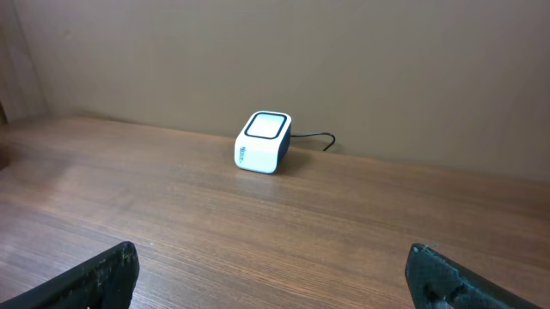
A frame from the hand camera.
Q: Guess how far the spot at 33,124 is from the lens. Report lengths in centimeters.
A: 79.9
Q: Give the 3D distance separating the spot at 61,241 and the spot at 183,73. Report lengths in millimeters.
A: 462
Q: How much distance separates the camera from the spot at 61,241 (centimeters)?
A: 36.7
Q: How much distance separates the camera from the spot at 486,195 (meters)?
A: 0.474
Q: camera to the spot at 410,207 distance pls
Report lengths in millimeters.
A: 442
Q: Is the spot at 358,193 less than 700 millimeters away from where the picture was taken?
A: Yes
